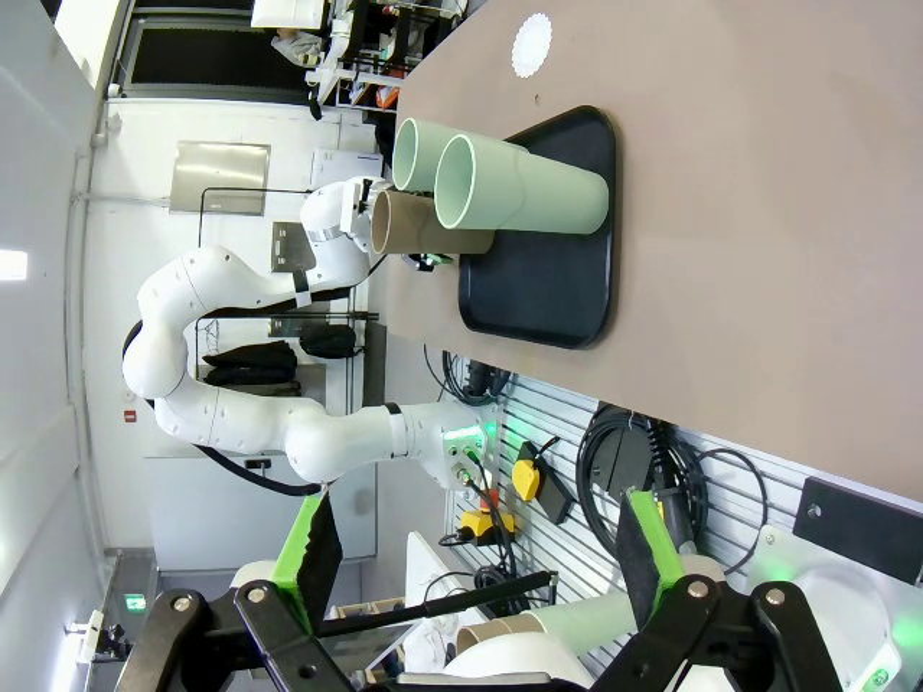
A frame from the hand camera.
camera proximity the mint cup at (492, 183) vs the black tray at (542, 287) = mint cup
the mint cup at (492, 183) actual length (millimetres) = 172
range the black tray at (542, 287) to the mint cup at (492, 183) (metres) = 0.21
